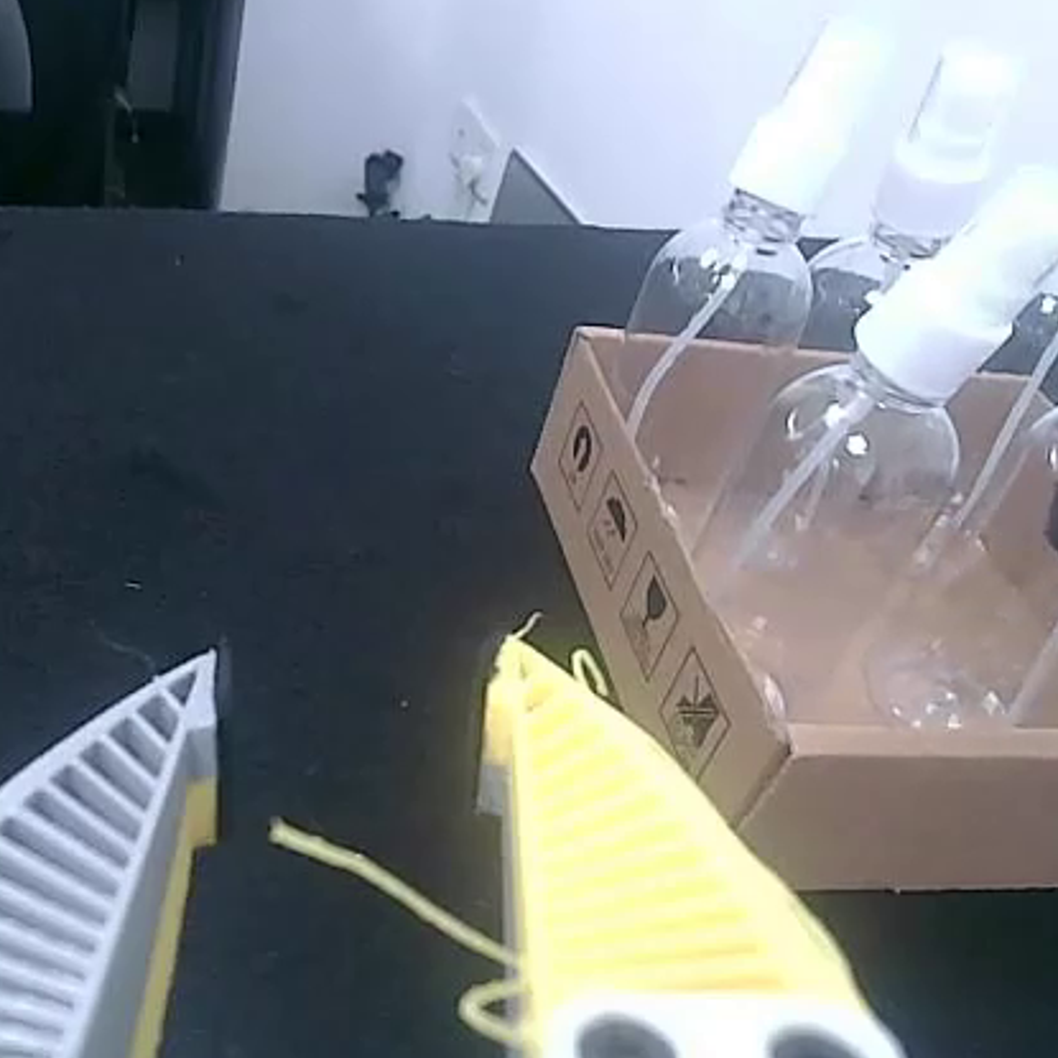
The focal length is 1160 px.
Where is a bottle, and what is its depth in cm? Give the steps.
Position in the image: (845, 478)
Edge pixels: (808, 374), (956, 469)
Span in the image = sqrt((956 - 808)**2 + (469 - 374)**2) = 176 px
True span ~ 3.6 cm
Depth = focal length * true span / span in the image = 1160 * 3.6 / 176 = 23.7 cm
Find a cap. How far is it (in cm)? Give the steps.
Position in the image: (794, 149)
Edge pixels: (784, 97), (849, 131)
Span in the image = sqrt((849 - 784)**2 + (131 - 97)**2) = 73 px
True span ~ 1.6 cm
Depth = focal length * true span / span in the image = 1160 * 1.6 / 73 = 25.4 cm
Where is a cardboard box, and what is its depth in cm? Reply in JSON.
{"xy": [845, 799], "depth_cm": 24.2}
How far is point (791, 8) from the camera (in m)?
0.930
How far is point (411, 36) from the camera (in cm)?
160.8
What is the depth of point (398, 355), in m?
0.429
